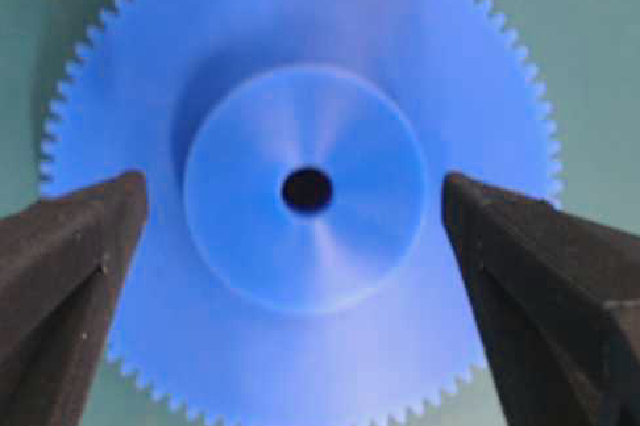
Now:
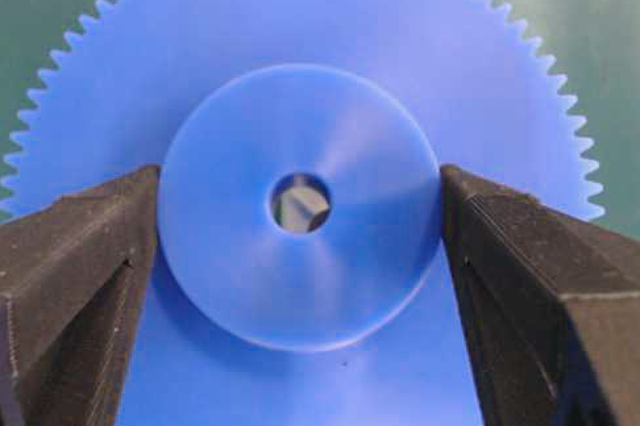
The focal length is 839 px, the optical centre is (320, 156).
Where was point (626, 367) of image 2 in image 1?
on the gripper
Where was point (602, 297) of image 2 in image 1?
on the gripper
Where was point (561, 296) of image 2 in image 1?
on the gripper
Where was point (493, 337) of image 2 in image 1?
on the gripper
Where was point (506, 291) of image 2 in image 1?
on the gripper
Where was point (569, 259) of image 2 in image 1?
on the gripper
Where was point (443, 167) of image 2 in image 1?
moved
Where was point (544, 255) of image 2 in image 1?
on the gripper
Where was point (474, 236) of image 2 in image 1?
on the gripper
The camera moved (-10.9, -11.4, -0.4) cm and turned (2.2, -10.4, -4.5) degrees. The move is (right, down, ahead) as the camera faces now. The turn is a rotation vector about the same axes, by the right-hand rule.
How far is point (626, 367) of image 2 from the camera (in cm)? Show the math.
Same point in image 1: it moves with the camera, so can't triangulate
Estimated depth ≈ 8.5 cm
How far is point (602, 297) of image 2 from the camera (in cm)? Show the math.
Same point in image 1: it moves with the camera, so can't triangulate
Estimated depth ≈ 9.4 cm
